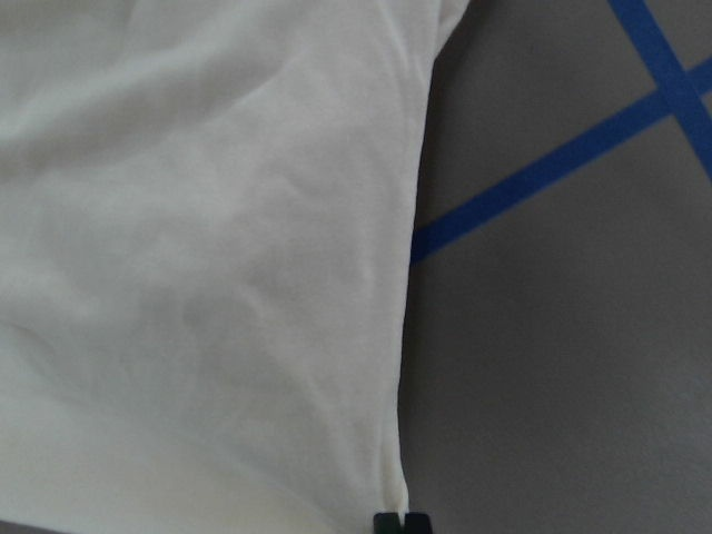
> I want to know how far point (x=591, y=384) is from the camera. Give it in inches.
7.3in.
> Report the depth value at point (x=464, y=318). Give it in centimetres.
Around 18.9cm.
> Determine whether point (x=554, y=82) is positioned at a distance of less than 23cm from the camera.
yes
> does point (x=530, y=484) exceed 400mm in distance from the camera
no
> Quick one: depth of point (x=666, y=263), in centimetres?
Approximately 18.0cm.
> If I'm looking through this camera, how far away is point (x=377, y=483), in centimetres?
Estimated at 16.5cm.
